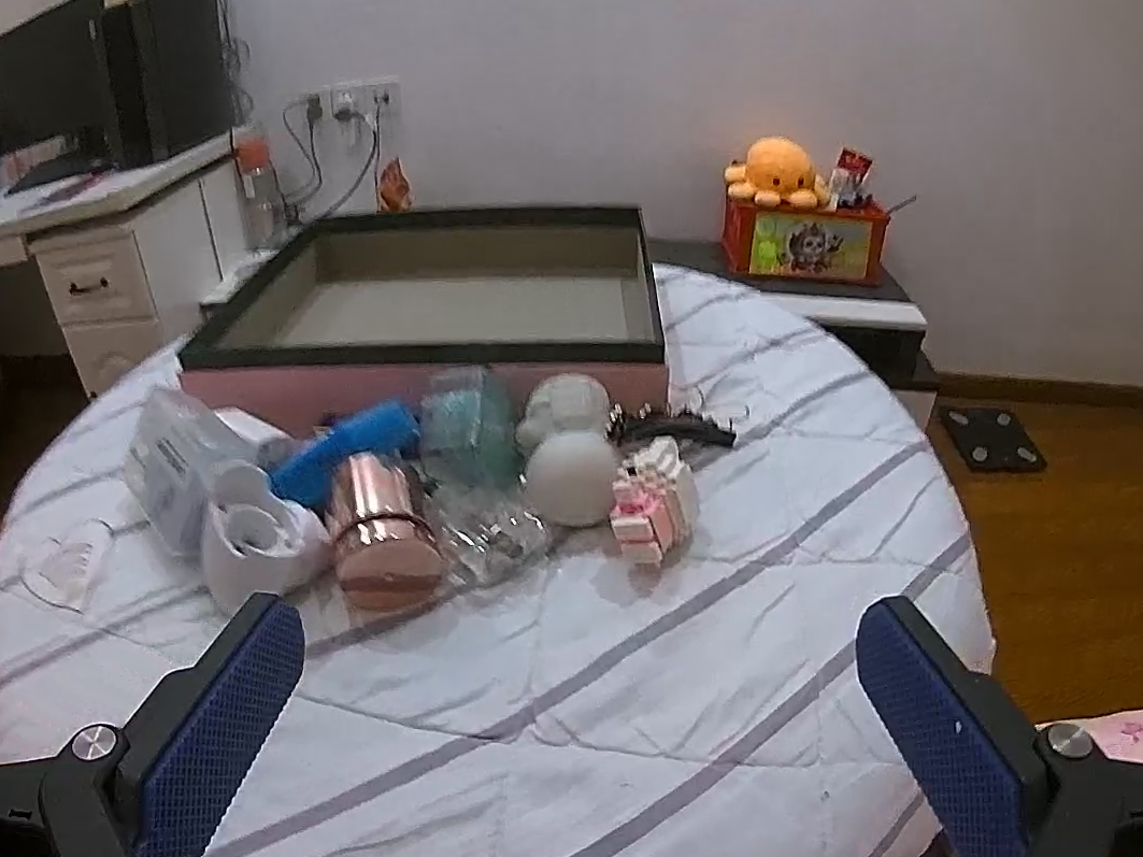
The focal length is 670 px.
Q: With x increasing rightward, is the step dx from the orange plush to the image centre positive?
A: no
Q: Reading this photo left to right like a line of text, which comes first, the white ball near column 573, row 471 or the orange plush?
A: the white ball
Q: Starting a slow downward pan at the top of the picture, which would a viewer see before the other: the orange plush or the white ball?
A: the orange plush
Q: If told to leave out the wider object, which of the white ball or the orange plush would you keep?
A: the white ball
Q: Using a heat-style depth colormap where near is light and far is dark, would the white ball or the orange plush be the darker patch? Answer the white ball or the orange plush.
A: the orange plush
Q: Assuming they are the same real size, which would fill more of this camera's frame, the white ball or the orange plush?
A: the white ball
